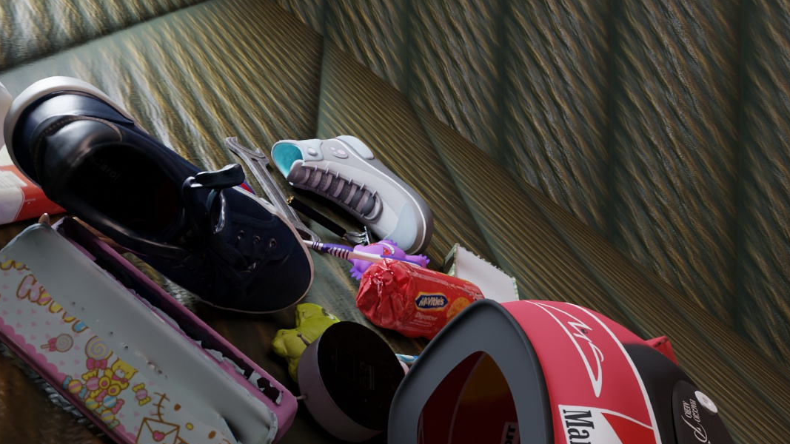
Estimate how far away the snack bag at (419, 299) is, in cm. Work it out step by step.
Edge pixels: (371, 264), (483, 298)
Real span across the view: about 13.3 cm
Apparent span = sqrt((483 - 371)^2 + (298 - 264)^2) = 117 px
Focal length: about 680 px
Distance from the camera = focal length * real span / apparent span = 680 * 13.3 / 117 = 77.3 cm
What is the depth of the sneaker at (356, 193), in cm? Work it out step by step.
Edge pixels: (274, 143), (431, 236)
Real span across the view: about 26.5 cm
Apparent span = sqrt((431 - 274)^2 + (236 - 143)^2) = 182 px
Distance from the camera = focal length * real span / apparent span = 680 * 26.5 / 182 = 99.0 cm
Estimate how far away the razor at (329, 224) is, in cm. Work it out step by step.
Edge pixels: (286, 202), (371, 239)
Real span across the view: about 12.4 cm
Apparent span = sqrt((371 - 286)^2 + (239 - 202)^2) = 93 px
Distance from the camera = focal length * real span / apparent span = 680 * 12.4 / 93 = 90.7 cm
